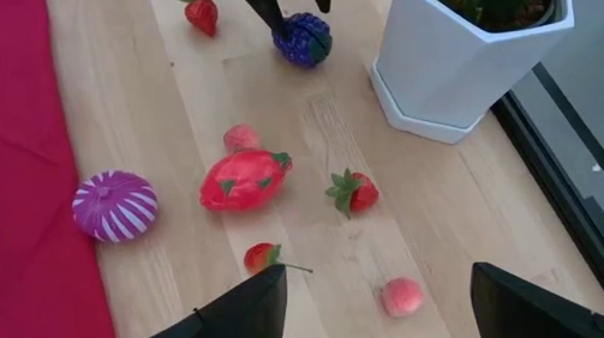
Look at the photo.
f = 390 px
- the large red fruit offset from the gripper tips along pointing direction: 19 centimeters
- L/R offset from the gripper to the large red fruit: left by 8 centimeters
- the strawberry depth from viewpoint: 32 centimeters
